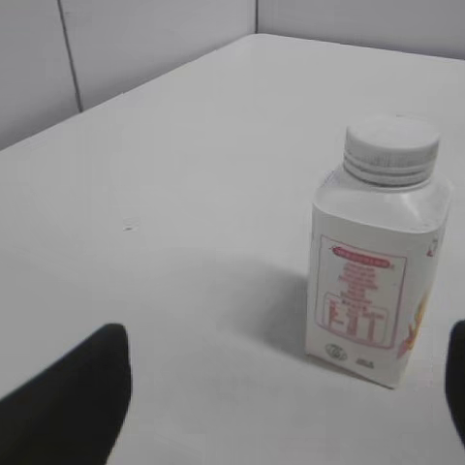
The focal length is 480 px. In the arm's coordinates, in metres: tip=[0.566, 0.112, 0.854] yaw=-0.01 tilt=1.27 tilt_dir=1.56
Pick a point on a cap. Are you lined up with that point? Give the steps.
Cap: pixel (391, 149)
Spot straight below the gripper: below the picture
Error right in the picture: about 0.042 m
Error up in the picture: about 0.091 m
Picture right, in the arm's axes = (cos(yaw), sin(yaw)) = (cos(-0.01), sin(-0.01)) = (1.000, -0.010)
Picture up, in the arm's axes = (-sin(yaw), cos(yaw)) = (0.010, 1.000)
Move = error right * picture right + error up * picture up = 0.042 * (1.000, -0.010) + 0.091 * (0.010, 1.000) = (0.043, 0.091) m
Goal = tip + move = (0.566, 0.112) + (0.043, 0.091) = (0.609, 0.203) m
Length of the move = sqrt(0.043^2 + 0.091^2) = 0.101 m
Lined up (within 0.02 m)? 0.101 >= 0.02, so no
